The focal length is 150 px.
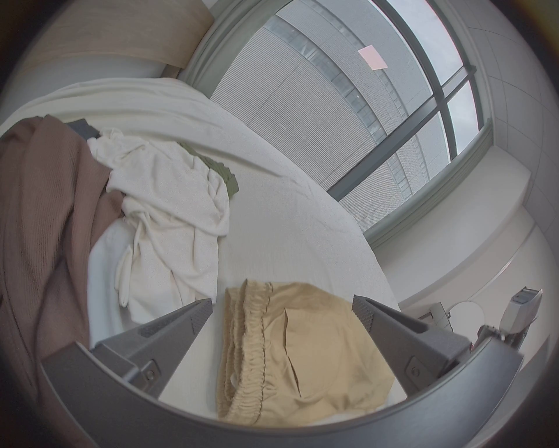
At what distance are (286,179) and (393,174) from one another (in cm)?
131.9

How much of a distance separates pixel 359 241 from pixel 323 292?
0.838 metres

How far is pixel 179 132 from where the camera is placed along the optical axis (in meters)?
0.303

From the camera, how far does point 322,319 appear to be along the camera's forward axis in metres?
0.248

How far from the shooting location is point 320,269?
38.1cm

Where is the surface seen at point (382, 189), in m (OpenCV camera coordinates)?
(1.085, -0.361, 1.363)

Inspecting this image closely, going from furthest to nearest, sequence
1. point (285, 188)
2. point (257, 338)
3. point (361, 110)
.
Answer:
point (361, 110) → point (285, 188) → point (257, 338)

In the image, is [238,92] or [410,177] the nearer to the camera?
[238,92]

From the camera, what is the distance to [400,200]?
1460 mm

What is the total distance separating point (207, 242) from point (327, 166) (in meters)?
1.336

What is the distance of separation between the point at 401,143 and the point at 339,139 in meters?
0.582

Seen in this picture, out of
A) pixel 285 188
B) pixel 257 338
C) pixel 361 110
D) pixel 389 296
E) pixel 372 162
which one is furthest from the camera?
pixel 372 162

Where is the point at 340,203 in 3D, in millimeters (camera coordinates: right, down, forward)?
(624, -208, 1453)

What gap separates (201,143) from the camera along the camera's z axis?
1.118 feet

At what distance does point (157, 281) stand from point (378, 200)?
1818mm

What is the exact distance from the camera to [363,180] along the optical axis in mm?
1260

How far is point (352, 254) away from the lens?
2.169 ft

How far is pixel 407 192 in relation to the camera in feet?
4.579

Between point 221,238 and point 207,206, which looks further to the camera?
point 221,238

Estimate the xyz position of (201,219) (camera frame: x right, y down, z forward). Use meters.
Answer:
(-0.099, -0.007, 0.180)

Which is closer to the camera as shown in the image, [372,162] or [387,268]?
[372,162]

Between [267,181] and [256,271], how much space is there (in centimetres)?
33.7

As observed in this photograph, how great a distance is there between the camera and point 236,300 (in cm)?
15.2
